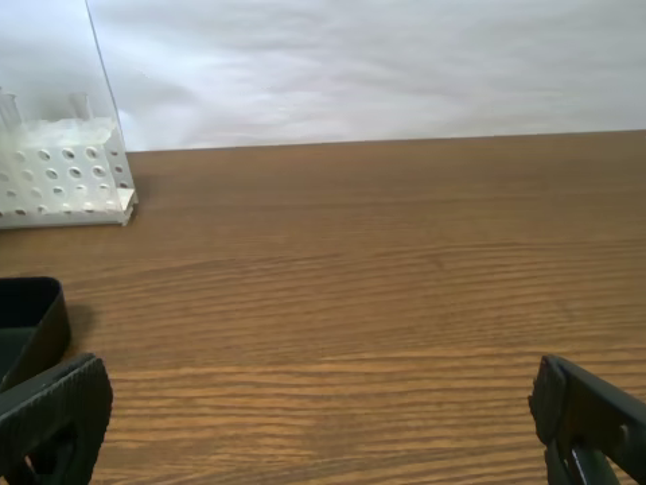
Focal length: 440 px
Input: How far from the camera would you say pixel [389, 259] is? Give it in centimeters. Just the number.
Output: 39.9
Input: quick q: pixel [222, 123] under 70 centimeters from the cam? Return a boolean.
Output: True
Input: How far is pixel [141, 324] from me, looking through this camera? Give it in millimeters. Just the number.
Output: 336
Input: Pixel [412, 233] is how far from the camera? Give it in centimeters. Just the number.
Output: 43.1
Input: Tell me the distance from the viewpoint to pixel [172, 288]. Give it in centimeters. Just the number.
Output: 36.8
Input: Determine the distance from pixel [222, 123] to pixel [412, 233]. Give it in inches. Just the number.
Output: 12.2
